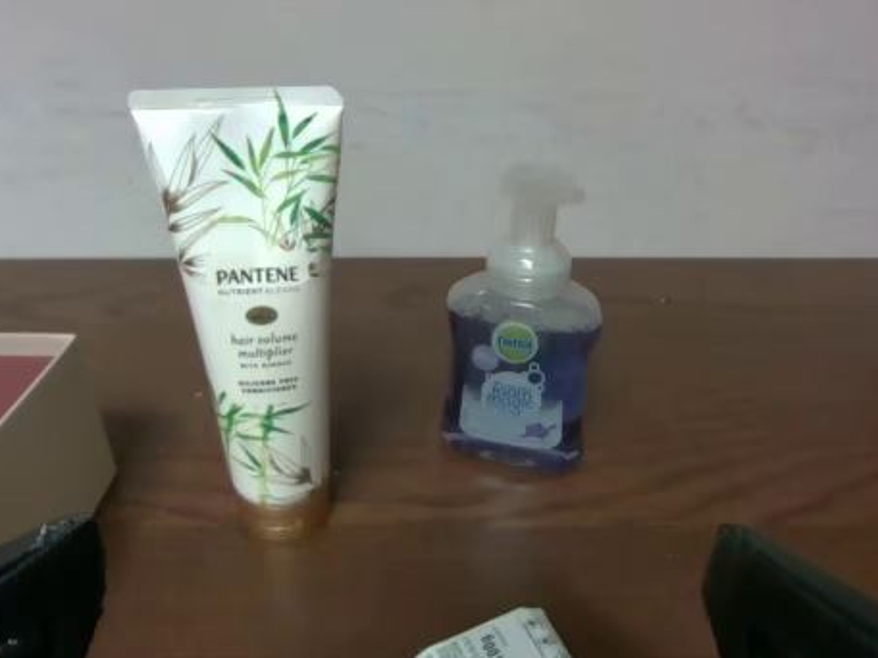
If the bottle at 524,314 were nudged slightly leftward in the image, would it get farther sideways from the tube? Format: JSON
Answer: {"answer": "no"}
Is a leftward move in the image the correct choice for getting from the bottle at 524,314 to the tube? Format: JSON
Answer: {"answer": "yes"}
